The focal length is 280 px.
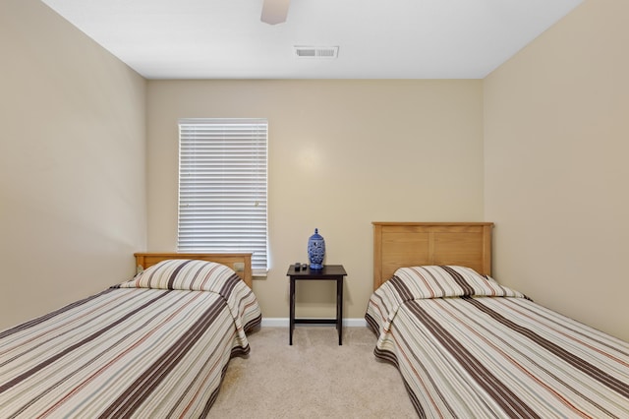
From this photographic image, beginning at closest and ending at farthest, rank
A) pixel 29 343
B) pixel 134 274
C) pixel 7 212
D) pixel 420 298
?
1. pixel 29 343
2. pixel 7 212
3. pixel 420 298
4. pixel 134 274

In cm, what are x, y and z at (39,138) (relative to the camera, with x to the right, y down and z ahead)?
(-173, -45, 177)

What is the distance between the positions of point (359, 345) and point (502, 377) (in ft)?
4.73

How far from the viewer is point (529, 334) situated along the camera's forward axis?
1.55 metres

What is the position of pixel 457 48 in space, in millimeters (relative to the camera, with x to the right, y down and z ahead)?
(1157, -1301, 2285)

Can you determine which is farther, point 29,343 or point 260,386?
point 260,386

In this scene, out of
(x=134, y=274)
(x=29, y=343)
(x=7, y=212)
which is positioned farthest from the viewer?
(x=134, y=274)

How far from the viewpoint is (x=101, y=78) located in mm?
2279

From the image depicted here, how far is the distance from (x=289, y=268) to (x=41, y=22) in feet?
8.18

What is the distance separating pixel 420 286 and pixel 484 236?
3.16ft

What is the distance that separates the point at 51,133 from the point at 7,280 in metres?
0.94

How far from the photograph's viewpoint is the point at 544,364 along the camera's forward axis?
49.5 inches

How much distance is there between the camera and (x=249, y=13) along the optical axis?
1.87 meters

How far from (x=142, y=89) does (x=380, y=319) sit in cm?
315

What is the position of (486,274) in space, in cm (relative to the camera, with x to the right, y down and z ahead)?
(164, 62, 269)

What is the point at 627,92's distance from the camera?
154 centimetres

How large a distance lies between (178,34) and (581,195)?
299 centimetres

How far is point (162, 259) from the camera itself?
2.78 metres

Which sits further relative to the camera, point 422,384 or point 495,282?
point 495,282

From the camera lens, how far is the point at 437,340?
160 cm

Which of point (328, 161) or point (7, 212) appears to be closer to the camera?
point (7, 212)

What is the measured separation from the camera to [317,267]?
266 cm

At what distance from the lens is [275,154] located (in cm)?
287
